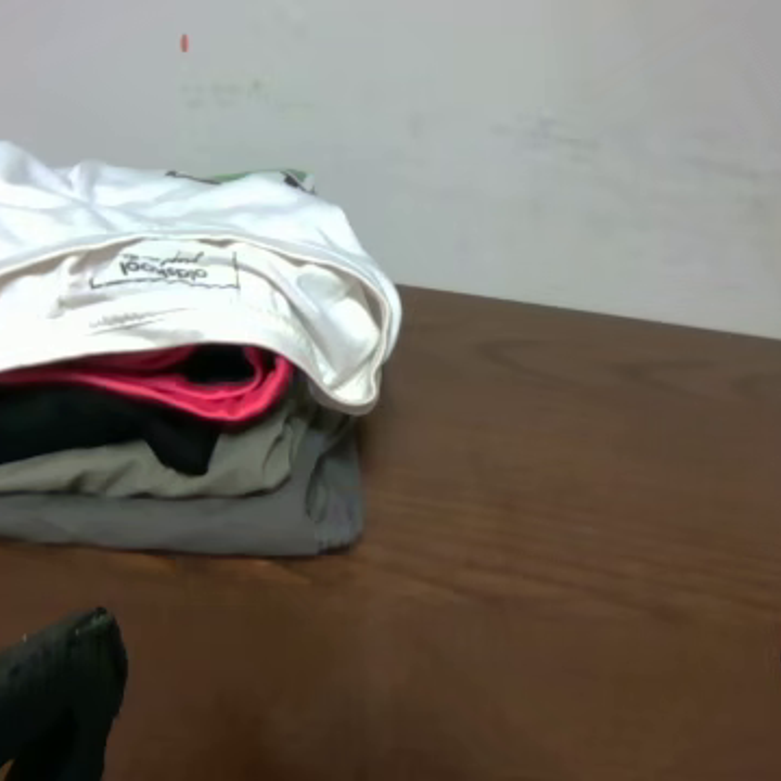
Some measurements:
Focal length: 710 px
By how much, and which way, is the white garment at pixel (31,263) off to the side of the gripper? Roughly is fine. Left by 6 in.
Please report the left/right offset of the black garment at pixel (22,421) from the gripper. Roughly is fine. Left by 7 in.
